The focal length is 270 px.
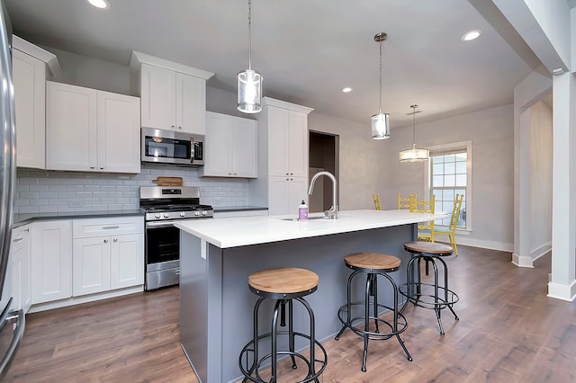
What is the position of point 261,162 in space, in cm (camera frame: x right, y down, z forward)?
(-42, -46, 426)

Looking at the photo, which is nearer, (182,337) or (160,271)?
(182,337)

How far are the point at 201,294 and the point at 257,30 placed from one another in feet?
8.14

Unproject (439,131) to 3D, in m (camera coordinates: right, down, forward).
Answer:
(3.40, -1.34, 6.03)

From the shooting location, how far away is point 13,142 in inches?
23.1

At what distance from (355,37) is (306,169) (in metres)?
2.24

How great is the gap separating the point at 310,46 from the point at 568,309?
12.2 feet

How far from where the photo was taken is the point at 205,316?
1.53m

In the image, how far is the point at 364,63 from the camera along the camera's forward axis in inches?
133

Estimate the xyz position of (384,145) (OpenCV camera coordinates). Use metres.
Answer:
(2.48, -1.19, 6.91)

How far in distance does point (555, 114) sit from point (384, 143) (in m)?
4.01

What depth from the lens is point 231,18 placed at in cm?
252

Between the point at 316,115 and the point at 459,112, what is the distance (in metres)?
2.94

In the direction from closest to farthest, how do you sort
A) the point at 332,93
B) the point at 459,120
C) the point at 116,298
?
the point at 116,298 → the point at 332,93 → the point at 459,120

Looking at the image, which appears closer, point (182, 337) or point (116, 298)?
point (182, 337)

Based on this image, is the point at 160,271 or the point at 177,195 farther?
the point at 177,195

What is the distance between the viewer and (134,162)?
10.6 ft

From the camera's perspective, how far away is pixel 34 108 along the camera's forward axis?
8.44 feet

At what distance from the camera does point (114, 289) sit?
113 inches

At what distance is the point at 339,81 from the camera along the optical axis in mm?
3939

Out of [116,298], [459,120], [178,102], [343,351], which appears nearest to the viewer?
[343,351]

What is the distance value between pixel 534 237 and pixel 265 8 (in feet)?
17.7

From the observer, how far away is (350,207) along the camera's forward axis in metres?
6.13
